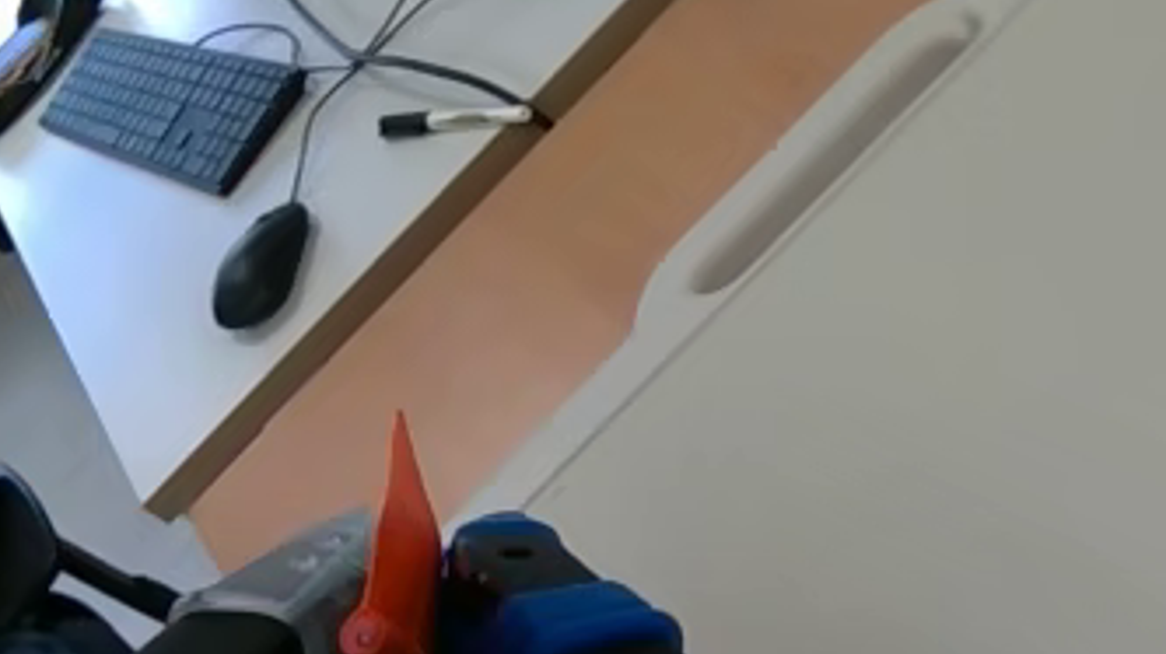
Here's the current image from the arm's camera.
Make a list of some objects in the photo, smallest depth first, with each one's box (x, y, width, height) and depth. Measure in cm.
black computer mouse: [214, 203, 98, 129], 89.1 cm
black keyboard: [42, 31, 263, 165], 108.6 cm

